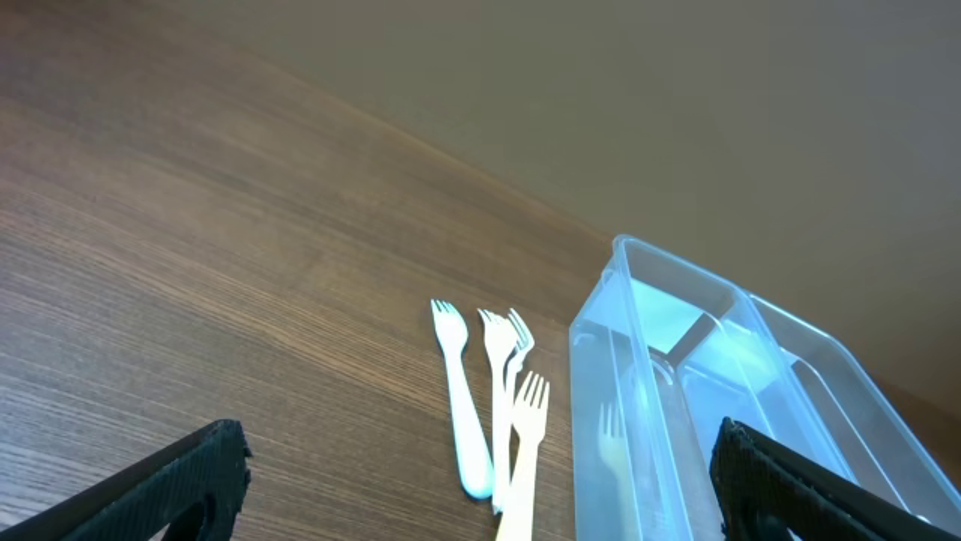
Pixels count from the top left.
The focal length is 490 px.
The fork container at (692, 355) would linger in the frame longest under a pan in which direction, right or left?
[A] left [B] right
B
Would a gripper nudging the fork container at (692, 355) straight to the image's closest side edge push it right or left?
[A] right [B] left
A
